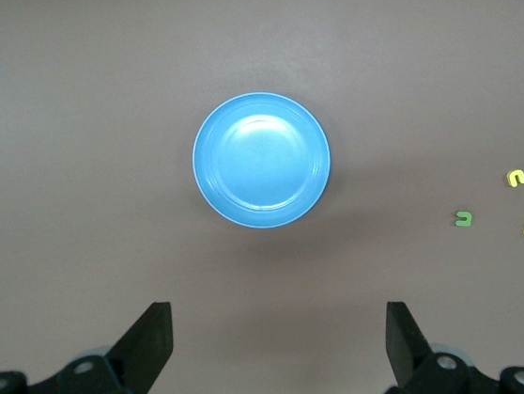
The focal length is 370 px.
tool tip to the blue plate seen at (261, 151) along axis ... 39 centimeters
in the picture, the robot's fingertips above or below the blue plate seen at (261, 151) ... below
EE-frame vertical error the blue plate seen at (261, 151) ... 6 centimeters up
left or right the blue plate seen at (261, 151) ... left
